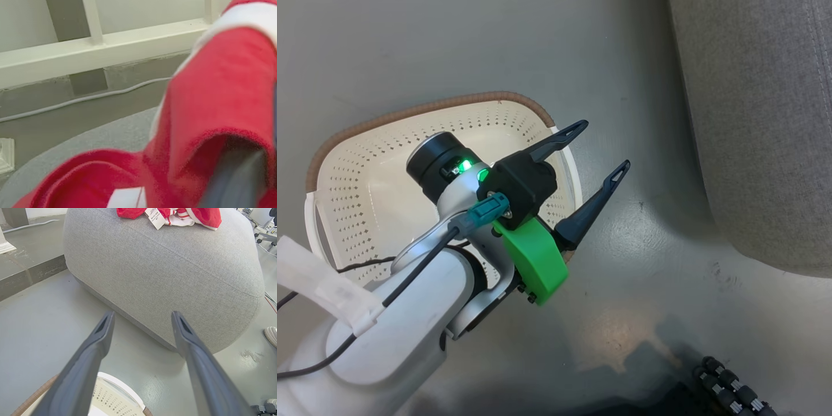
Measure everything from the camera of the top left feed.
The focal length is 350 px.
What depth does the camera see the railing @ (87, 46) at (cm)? about 58.5 centimeters
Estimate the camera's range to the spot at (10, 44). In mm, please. about 830 millimeters
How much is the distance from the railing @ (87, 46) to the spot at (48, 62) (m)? about 0.058 meters
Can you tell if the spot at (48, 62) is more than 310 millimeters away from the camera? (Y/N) Y
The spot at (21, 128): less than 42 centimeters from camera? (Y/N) N
